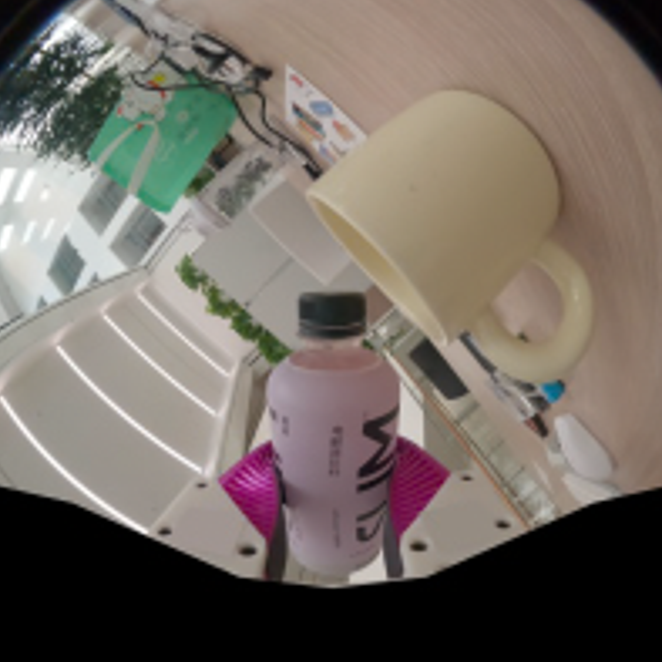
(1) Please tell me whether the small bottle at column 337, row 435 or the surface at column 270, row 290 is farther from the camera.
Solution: the surface at column 270, row 290
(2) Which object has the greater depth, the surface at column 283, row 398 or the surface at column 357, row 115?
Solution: the surface at column 357, row 115
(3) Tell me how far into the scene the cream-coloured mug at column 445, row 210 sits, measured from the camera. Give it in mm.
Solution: around 79 millimeters
